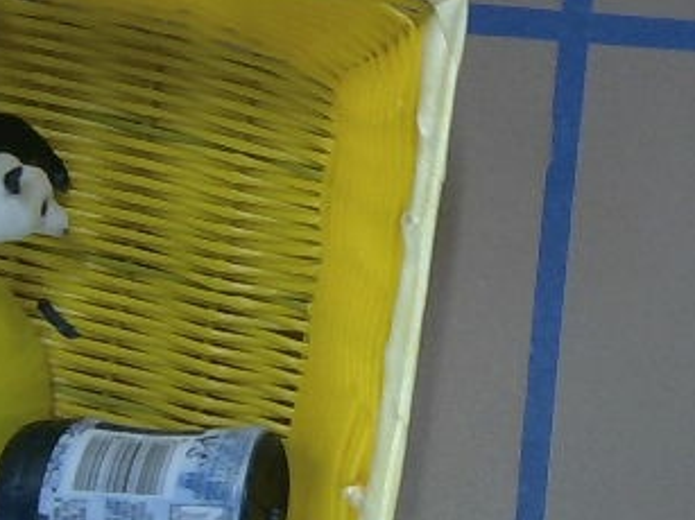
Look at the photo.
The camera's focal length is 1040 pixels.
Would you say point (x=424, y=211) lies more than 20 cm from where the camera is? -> Yes
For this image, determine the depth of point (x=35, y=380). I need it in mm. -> 354
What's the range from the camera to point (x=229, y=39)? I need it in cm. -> 34.0
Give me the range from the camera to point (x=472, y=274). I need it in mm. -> 341
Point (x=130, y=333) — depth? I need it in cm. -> 35.6
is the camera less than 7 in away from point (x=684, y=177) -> No
